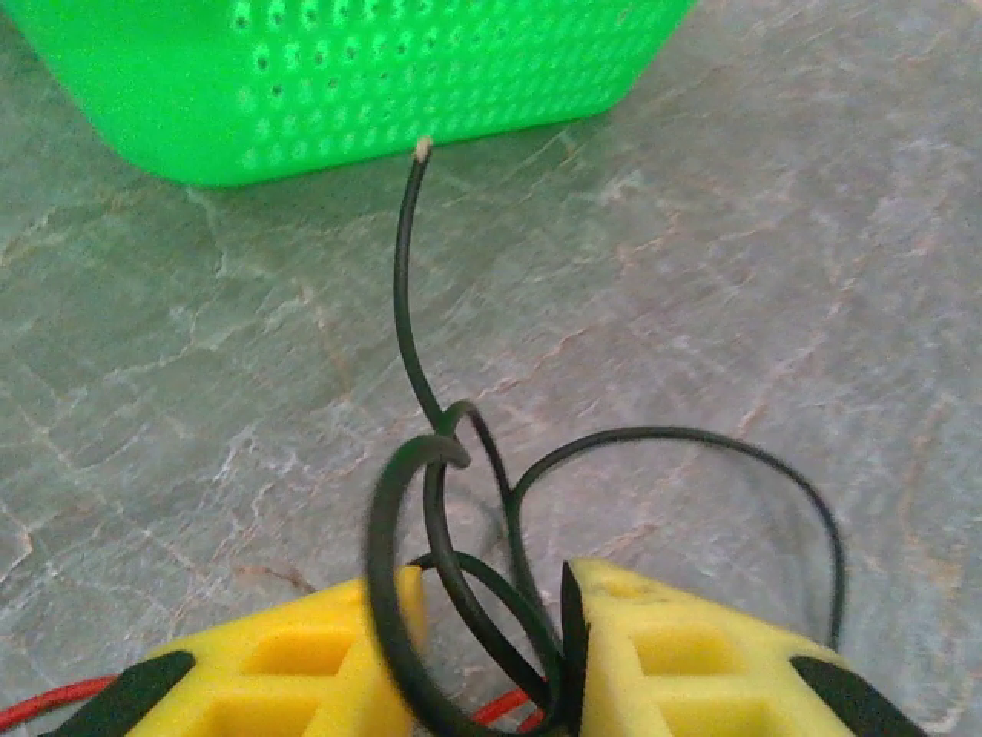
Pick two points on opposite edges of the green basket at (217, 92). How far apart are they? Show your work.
Real size ~ 18.0 cm
Opposite edges: (71, 92), (625, 92)
Size in pixels = 625 - 71 = 554 px
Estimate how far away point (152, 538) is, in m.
0.137
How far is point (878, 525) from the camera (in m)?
0.183
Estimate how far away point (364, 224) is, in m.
0.194
